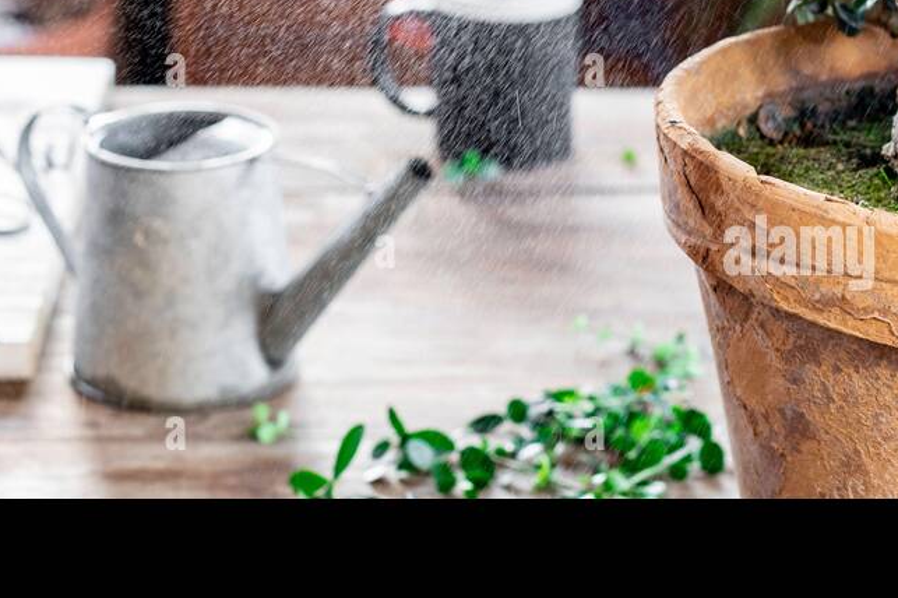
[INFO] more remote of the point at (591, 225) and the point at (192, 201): The point at (591, 225).
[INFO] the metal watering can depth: 0.907 m.
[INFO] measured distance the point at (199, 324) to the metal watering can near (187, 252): 0.030 m.
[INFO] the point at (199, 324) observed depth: 0.917 m.
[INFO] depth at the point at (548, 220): 1.043 m.
